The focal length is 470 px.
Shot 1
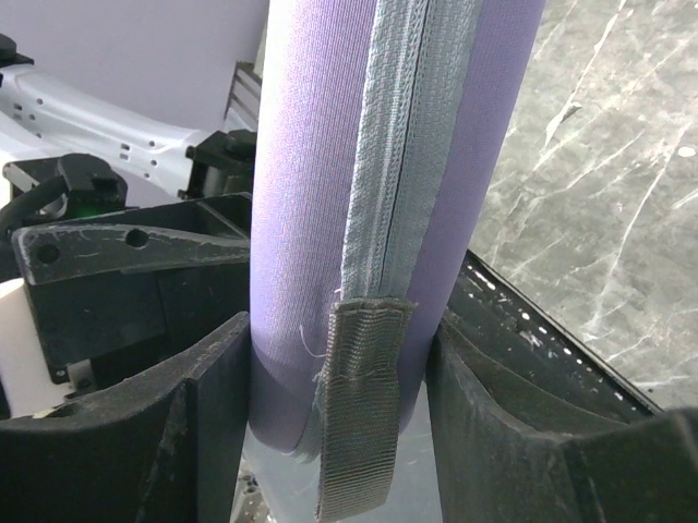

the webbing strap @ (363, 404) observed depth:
0.11 meters
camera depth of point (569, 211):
0.32 meters
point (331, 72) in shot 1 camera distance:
0.09 meters
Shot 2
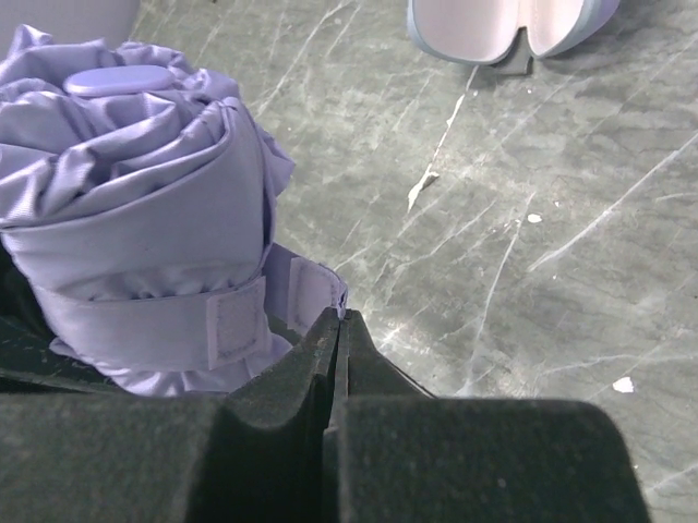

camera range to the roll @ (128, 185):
0.10 meters
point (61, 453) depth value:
0.03 meters
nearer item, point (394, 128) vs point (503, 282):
point (503, 282)
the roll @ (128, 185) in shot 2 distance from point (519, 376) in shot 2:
0.25 meters
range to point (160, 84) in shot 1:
0.71 meters
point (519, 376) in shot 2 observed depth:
0.29 meters
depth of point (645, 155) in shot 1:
0.28 meters
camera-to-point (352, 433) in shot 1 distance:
0.12 meters
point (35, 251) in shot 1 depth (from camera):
0.19 meters
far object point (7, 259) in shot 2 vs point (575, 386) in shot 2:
point (575, 386) in shot 2
